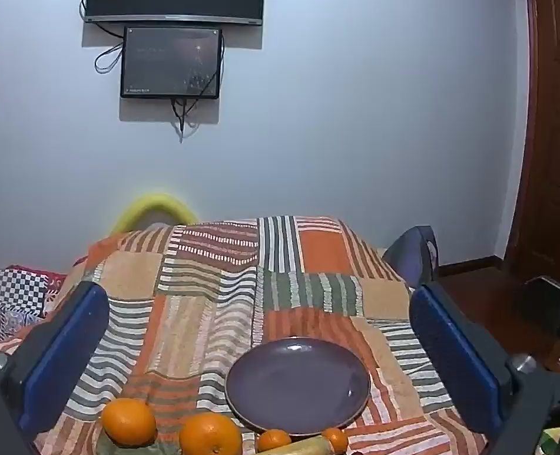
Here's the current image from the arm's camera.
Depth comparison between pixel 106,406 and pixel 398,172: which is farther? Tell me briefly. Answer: Between pixel 106,406 and pixel 398,172, the greater distance from the camera belongs to pixel 398,172.
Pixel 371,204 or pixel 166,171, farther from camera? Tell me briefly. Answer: Between pixel 371,204 and pixel 166,171, the more distant from the lens is pixel 371,204.
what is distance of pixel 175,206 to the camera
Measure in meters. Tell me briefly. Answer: Seen from the camera, pixel 175,206 lies at a depth of 1.47m.
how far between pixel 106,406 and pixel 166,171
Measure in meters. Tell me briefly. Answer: As the crow flies, pixel 106,406 to pixel 166,171 is 1.21m.
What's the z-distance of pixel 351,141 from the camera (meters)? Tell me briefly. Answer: From the lens, pixel 351,141 is about 1.62m away.
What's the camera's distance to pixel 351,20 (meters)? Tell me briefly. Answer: Pixel 351,20 sits 1.43m from the camera.
